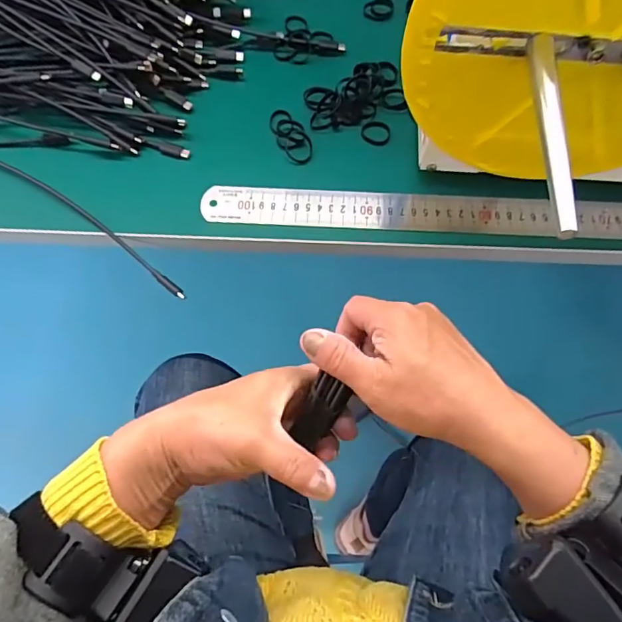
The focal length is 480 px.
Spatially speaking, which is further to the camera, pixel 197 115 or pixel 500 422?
pixel 197 115

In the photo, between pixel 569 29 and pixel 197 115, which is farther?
pixel 197 115

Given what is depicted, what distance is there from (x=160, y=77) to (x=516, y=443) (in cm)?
43.5

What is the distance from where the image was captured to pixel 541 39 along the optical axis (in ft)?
0.818

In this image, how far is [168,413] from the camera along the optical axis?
10.33 inches

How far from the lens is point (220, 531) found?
17.48 inches

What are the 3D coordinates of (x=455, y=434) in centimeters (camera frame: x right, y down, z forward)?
(7.3, 6.2, 24.1)

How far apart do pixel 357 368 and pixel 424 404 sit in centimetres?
3.9

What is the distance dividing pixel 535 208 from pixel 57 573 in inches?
16.48

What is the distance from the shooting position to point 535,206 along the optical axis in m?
0.410

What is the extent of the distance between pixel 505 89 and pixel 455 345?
0.154m

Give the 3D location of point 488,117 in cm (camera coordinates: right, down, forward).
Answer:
(11.1, -12.1, 30.0)

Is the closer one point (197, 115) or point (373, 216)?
point (373, 216)

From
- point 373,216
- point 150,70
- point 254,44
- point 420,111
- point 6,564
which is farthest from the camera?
point 254,44

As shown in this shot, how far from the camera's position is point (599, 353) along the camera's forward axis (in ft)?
4.223

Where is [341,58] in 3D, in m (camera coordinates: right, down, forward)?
(0.032, -0.260, 0.494)

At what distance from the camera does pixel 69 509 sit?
0.247 m

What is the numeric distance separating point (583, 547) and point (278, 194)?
325mm

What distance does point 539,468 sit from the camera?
0.232 meters

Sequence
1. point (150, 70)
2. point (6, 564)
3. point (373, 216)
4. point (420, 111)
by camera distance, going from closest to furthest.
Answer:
point (6, 564) < point (420, 111) < point (373, 216) < point (150, 70)

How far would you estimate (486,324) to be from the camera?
148.6cm

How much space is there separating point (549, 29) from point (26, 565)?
0.375 m

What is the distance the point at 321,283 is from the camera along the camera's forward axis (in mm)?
1405
